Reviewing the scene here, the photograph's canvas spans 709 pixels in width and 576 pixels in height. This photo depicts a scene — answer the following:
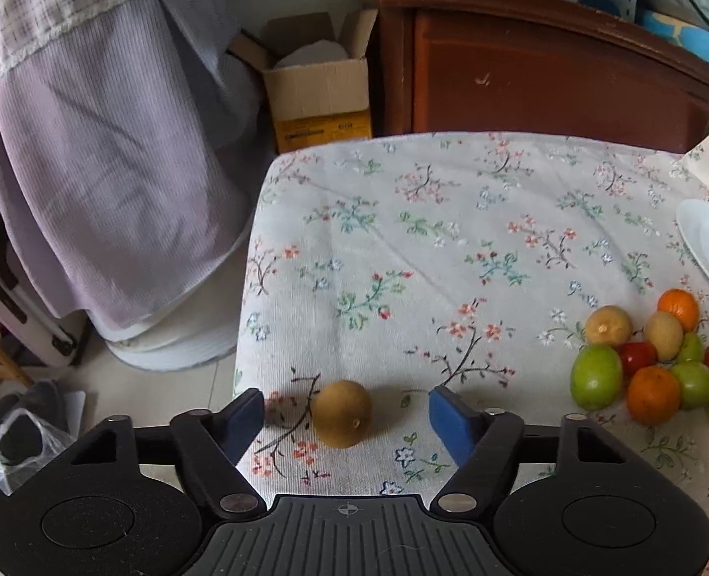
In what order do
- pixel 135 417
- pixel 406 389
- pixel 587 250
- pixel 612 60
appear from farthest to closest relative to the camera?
1. pixel 135 417
2. pixel 612 60
3. pixel 587 250
4. pixel 406 389

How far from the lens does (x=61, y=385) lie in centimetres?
53.5

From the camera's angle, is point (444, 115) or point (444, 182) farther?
point (444, 115)

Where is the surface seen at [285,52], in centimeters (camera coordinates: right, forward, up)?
(-13.0, 60.4, 45.4)

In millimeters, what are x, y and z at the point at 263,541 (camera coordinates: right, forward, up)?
(-15, 49, -41)

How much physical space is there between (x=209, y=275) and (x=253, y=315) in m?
0.304

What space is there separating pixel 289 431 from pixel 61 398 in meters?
0.595

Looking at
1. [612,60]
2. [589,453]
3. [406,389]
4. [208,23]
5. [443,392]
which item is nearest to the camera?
[589,453]

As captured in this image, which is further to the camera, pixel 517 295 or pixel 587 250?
pixel 587 250

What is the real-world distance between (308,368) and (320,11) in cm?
68.2

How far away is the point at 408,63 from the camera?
29.6 centimetres

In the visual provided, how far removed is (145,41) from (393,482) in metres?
0.427

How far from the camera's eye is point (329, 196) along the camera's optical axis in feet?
0.945

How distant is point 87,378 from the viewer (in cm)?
55.3

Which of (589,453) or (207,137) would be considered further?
(207,137)

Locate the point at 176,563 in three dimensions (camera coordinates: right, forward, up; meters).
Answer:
(-0.027, 0.040, -0.042)

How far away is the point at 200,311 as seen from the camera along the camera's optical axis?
516mm

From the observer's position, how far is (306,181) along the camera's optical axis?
0.302m

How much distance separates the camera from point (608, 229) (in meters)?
0.258

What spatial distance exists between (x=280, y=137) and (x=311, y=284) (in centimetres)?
32.4

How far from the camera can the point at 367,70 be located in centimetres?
41.4

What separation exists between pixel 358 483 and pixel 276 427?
0.150 feet

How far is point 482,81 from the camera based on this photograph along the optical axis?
11.84 inches
